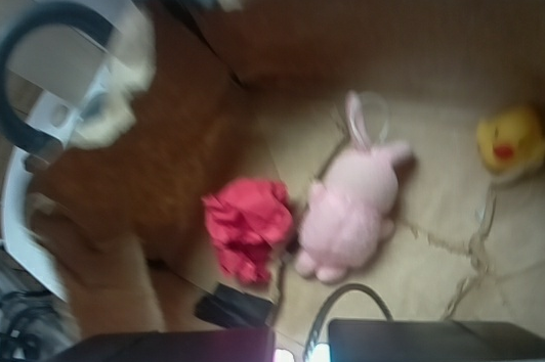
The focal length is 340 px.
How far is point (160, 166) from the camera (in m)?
0.234
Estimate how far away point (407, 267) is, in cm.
19.4
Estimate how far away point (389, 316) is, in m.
0.192
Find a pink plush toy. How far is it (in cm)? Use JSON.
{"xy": [344, 224], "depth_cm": 17.5}
